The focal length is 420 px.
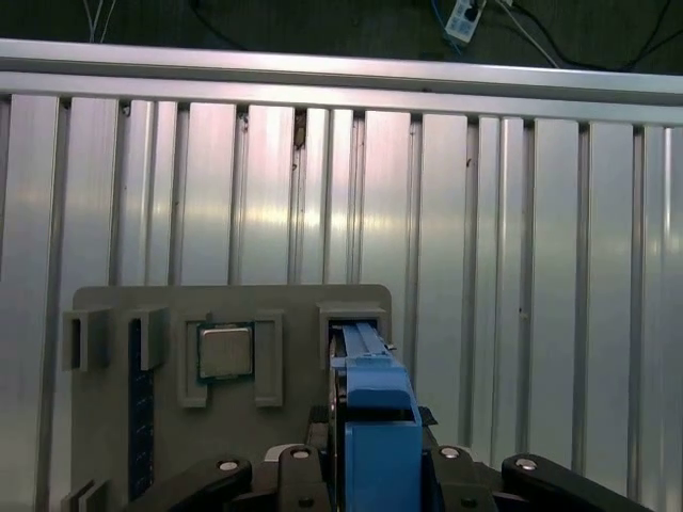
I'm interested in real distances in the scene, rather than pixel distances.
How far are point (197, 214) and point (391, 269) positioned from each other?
136mm

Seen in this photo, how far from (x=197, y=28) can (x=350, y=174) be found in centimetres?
109.9

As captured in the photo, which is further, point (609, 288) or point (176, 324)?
point (609, 288)

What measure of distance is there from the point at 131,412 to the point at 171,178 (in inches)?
5.92

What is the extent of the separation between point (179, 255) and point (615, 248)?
0.302 meters

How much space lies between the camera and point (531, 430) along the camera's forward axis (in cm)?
28.7

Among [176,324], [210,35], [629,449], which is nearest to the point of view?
[176,324]

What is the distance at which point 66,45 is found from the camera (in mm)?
284

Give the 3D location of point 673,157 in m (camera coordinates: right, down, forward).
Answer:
(0.239, -0.075, 0.299)

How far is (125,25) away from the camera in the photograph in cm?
113.6

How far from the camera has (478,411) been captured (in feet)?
0.941

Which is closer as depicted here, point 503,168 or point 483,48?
point 503,168

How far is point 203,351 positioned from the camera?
262mm

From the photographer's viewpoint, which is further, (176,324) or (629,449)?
(629,449)

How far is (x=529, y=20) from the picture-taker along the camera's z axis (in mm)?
1173

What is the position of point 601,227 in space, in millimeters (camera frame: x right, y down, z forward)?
(184, -24, 295)

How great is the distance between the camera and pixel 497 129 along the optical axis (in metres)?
0.296

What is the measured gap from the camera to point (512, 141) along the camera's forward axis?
295 millimetres

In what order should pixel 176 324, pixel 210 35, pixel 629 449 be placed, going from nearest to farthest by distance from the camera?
1. pixel 176 324
2. pixel 629 449
3. pixel 210 35

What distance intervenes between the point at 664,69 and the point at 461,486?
154.1cm

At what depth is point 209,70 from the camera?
0.288m

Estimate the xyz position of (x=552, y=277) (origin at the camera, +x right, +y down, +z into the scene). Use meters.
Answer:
(0.148, 0.011, 0.293)

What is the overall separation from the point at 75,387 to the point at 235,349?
10.8cm
